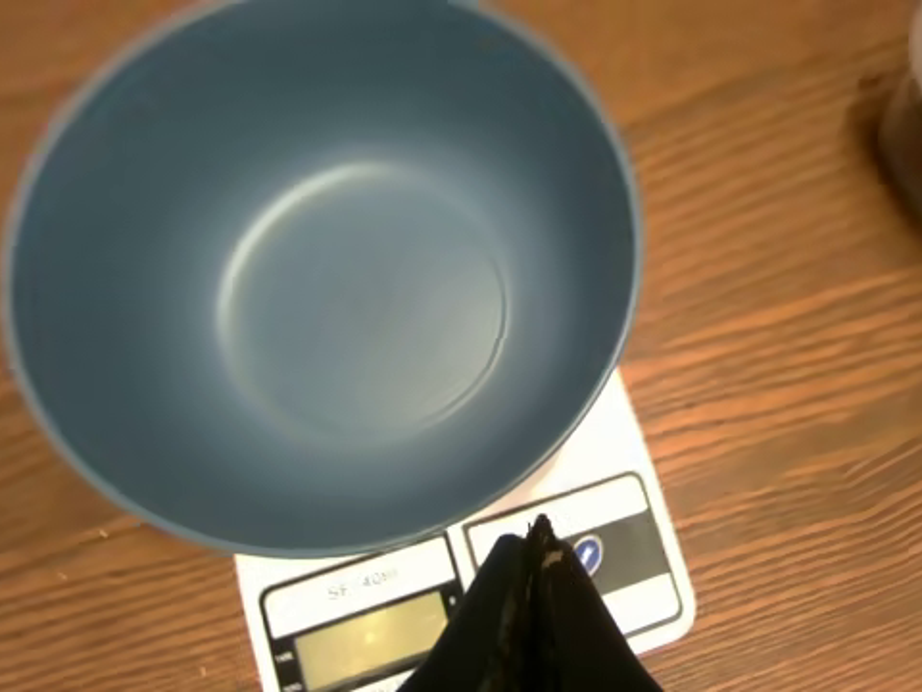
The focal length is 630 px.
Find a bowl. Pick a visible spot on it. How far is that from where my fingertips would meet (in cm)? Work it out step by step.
Where the fingertips would meet: at (535, 568), depth ≈ 9.5 cm
Bowl: at (118, 385), depth ≈ 17.5 cm
Ahead = object depth − fingertip depth = 17.5 − 9.5 = 8.0 cm
Right of the fingertips ≈ -11.9 cm
Down from the fingertips ≈ -2.3 cm
Total distance = √(ahead² + right² + down²) = √(8.0² + (-11.9)² + (-2.3)²) = 14.5 cm
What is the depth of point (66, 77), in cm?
29.4
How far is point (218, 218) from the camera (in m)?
0.21
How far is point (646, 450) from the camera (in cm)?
25.7
